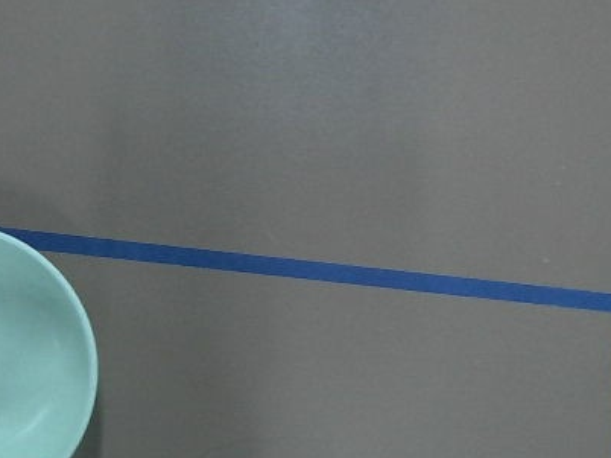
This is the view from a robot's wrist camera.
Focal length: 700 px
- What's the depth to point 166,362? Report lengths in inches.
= 14.5
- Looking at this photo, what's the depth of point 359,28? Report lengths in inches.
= 15.6
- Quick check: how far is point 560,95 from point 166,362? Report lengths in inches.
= 10.2
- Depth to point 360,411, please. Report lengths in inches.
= 14.7
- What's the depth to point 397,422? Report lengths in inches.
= 14.7
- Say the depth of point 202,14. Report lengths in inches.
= 15.4
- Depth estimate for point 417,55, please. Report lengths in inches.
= 15.6
